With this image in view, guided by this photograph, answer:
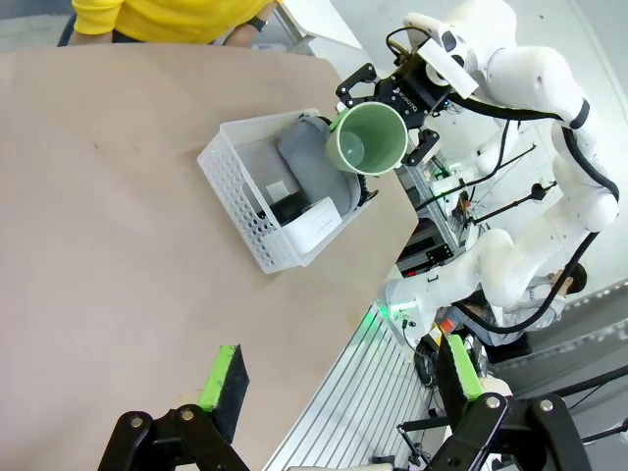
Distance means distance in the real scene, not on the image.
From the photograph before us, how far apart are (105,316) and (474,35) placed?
56.3 centimetres

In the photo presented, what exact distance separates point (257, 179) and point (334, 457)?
0.569 m

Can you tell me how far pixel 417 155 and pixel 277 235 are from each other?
8.36 inches

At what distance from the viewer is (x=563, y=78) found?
359 mm

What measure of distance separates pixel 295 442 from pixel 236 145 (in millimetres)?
532

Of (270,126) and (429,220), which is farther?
(429,220)

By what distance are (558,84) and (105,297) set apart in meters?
0.598

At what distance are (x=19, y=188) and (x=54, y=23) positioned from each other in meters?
1.488

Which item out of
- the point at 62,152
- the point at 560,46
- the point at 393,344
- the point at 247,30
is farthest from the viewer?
the point at 560,46

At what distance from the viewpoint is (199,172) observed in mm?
468

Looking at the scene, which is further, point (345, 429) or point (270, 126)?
point (345, 429)

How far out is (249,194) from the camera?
47.8cm

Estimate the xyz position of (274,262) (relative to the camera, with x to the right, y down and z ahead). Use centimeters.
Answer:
(-5.4, 2.9, 48.0)

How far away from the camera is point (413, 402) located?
3.132ft

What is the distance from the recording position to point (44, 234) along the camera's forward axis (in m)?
0.276

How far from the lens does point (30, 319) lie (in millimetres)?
241

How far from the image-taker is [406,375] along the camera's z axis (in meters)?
0.978

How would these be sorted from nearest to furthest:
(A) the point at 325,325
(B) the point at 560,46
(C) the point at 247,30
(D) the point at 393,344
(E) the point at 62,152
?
(E) the point at 62,152
(A) the point at 325,325
(C) the point at 247,30
(D) the point at 393,344
(B) the point at 560,46

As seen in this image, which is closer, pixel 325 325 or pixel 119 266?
pixel 119 266

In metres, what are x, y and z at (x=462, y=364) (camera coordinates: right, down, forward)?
(0.051, 0.043, 0.111)

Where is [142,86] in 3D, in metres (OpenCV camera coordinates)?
(-0.242, -0.218, 0.431)

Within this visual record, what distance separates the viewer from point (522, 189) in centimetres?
230.6

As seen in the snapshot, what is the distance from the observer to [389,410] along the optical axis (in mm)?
849
